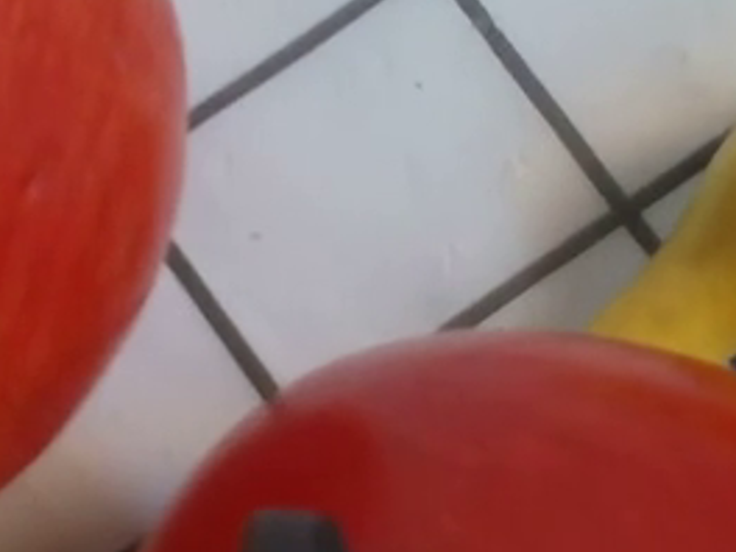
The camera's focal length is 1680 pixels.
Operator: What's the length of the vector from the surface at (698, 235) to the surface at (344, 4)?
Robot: approximately 5.4 centimetres
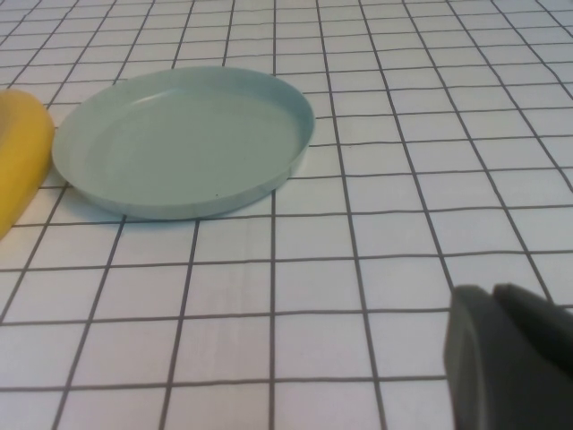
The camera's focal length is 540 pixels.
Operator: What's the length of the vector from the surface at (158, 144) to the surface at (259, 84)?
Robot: approximately 10.8 centimetres
